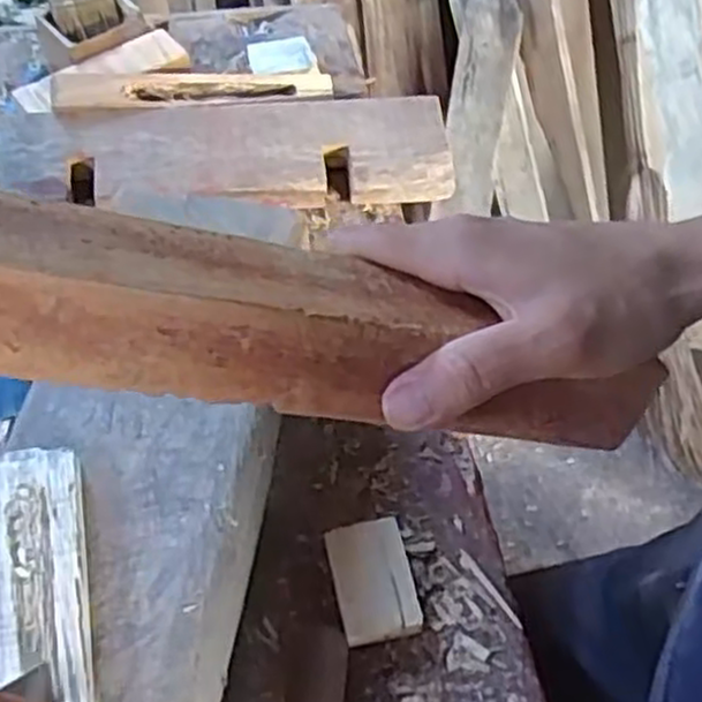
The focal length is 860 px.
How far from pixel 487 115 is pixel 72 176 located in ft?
2.306

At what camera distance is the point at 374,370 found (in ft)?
0.932

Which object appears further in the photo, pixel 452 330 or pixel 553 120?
pixel 553 120

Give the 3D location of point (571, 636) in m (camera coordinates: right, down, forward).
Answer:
(0.159, 0.207, 0.661)

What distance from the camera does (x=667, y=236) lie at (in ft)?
1.011

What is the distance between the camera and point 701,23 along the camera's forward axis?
1374 millimetres

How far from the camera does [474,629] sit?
1.968 ft

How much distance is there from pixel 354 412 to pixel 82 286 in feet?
0.334

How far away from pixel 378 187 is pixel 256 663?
434 millimetres

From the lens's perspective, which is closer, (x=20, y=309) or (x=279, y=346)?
(x=20, y=309)

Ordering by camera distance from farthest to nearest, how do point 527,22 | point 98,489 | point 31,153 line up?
point 527,22 → point 31,153 → point 98,489

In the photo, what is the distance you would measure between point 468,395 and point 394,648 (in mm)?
362

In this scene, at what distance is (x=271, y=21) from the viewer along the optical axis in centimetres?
98.7

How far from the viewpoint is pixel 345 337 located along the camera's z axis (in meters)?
0.272

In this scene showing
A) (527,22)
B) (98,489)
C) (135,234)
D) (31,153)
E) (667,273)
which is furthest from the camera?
(527,22)

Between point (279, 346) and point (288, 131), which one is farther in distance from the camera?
point (288, 131)

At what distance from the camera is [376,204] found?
0.817 meters

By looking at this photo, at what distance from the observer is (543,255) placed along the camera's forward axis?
0.292 meters

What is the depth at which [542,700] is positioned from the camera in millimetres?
580

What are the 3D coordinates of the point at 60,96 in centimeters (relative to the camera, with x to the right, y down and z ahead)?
(-27.3, -23.9, 77.0)

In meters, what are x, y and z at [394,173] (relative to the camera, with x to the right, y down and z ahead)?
(0.040, -0.168, 0.800)

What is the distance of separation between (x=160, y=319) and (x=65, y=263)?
0.105 feet

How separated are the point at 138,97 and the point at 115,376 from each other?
2.000ft
